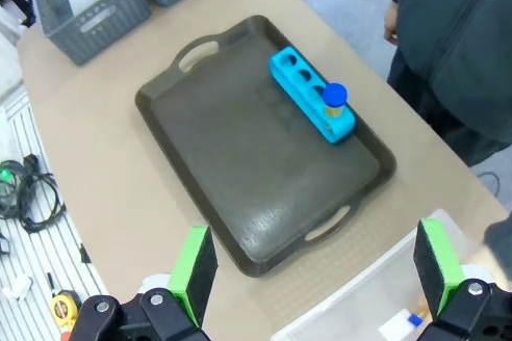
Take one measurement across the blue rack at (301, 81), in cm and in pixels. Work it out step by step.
Actual size ~ 17.4 cm
Opposite edges: (276, 54), (347, 134)
Size in pixels = sqrt((347 - 276)**2 + (134 - 54)**2) = 107 px
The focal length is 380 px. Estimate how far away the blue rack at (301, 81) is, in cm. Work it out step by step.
Distance from the camera = focal length * actual size / size in pixels = 380 * 17.4 / 107 = 61.8 cm
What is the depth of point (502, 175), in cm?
147.5
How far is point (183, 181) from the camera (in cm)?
55.8
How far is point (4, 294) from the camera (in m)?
0.568
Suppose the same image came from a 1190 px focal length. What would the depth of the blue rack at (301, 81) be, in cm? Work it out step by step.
Distance from the camera = focal length * actual size / size in pixels = 1190 * 17.4 / 107 = 193.5 cm
